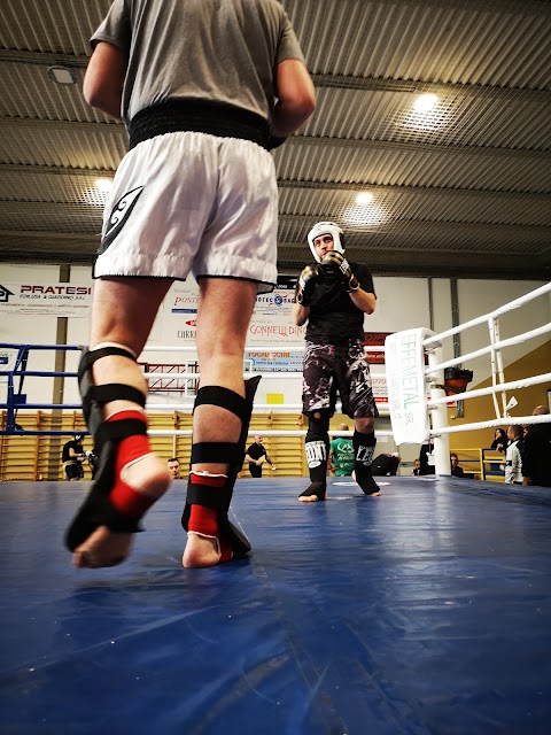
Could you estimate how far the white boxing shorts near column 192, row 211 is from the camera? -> 206.2 cm.
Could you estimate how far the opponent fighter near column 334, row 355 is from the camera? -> 436.5 cm.
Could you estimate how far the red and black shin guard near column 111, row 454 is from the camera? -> 179.4 cm.
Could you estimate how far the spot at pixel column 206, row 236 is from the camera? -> 214.9 cm.
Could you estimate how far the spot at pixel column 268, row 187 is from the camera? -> 218.4 cm.
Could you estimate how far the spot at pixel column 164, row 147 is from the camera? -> 207.0 cm.
